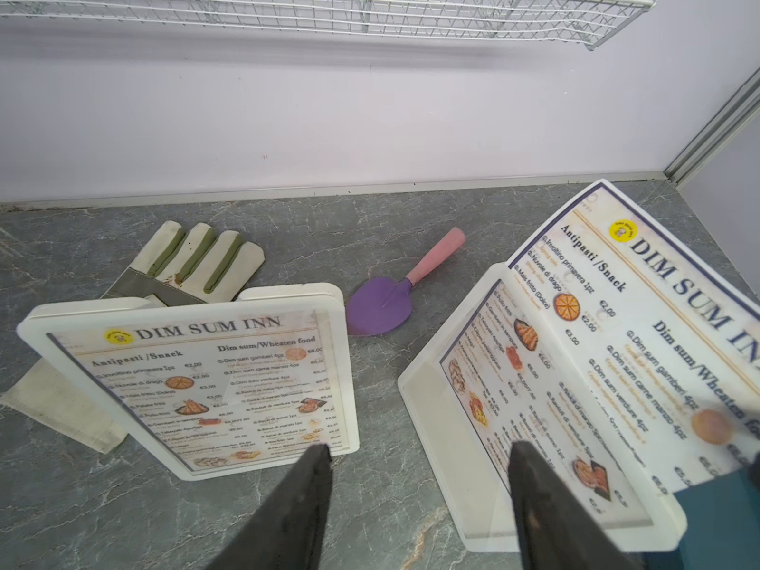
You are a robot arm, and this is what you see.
lateral delta fingertips to the purple toy trowel
4.5cm to the left.
In this image, how far are the gripper's fingertips from the pink handle?
38.3cm.
Looking at the image, how far left or right of the fingertips is the DIM SUM INN menu at pixel [708, 386]?
12.7cm to the right.
What is the depth gap between the gripper fingertips and the purple toy trowel, along the approach direction only?
30.3cm.
The DIM SUM INN menu at pixel [708, 386] — depth?
13.7cm.
